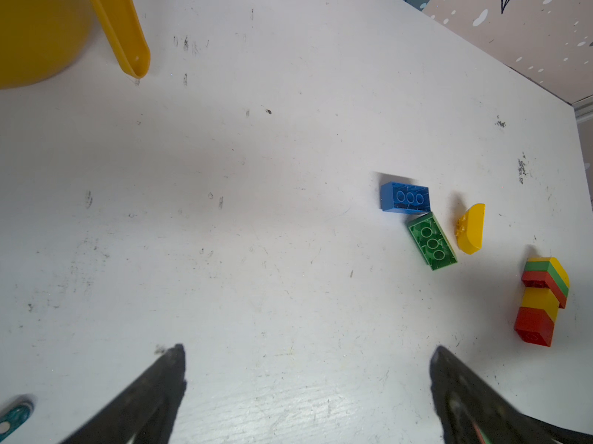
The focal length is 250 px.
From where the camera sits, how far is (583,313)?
1.546 feet

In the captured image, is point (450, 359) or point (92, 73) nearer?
point (450, 359)

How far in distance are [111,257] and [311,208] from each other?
0.181 metres

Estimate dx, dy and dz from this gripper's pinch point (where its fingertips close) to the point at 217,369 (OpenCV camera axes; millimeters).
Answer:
(-71, 69, 122)

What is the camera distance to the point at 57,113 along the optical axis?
0.661 feet

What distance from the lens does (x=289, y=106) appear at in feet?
0.930

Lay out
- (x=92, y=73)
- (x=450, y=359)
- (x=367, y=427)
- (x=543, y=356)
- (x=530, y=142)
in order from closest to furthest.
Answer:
(x=450, y=359) < (x=92, y=73) < (x=367, y=427) < (x=543, y=356) < (x=530, y=142)

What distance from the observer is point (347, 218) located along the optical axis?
0.292m

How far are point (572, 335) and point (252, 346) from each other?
1.951ft

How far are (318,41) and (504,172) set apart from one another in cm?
39.1

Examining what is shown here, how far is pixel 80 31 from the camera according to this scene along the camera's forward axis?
0.193 meters

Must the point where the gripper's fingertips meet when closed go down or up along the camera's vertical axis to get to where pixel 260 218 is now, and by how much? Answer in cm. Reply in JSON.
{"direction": "up", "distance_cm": 5.2}

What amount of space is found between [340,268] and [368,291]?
0.147 feet

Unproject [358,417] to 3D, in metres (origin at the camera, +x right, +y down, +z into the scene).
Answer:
(0.065, 0.190, 0.260)

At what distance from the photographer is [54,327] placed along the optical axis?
183mm

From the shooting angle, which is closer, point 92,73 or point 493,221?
point 92,73

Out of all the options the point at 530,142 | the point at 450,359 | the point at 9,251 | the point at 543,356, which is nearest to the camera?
the point at 450,359

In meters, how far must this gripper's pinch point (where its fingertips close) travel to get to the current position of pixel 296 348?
0.164

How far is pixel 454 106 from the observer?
40.7 centimetres

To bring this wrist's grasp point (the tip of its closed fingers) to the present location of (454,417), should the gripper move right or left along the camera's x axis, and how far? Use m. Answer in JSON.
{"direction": "right", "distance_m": 0.048}

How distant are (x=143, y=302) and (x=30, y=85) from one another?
0.179 m

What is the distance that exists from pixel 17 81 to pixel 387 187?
13.34 inches

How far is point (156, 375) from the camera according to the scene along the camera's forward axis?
8.1 centimetres

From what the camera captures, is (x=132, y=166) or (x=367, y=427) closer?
(x=132, y=166)

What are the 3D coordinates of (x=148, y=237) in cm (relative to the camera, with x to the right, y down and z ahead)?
(-12.3, 1.2, 21.2)

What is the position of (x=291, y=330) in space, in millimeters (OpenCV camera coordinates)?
(-4, 99, 247)

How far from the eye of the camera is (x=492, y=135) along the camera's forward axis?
17.27 inches
